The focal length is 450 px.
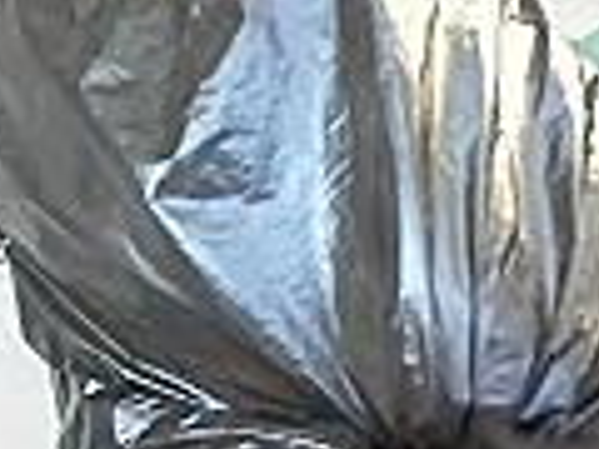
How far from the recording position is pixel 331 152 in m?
0.124

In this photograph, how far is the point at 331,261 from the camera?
0.121 m

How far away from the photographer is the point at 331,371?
120 mm

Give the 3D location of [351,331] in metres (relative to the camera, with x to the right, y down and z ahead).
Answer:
(0.014, 0.029, 0.119)

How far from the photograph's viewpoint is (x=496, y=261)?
11.7 cm

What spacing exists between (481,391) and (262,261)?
68 mm

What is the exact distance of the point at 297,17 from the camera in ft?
0.423

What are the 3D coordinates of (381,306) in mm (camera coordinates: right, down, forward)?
(22, 22, 118)

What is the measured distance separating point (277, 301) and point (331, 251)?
0.021m

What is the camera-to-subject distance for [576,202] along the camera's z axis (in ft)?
0.421

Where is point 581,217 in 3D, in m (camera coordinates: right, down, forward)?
(0.084, -0.002, 0.128)

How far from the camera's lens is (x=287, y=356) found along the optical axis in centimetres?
12.6

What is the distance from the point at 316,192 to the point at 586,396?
9.5 centimetres

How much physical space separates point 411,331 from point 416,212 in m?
0.031

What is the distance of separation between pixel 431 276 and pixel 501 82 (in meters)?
0.062

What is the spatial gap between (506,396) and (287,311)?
6.2 cm

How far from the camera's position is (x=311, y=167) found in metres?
0.125

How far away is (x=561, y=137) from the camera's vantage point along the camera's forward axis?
13.1cm
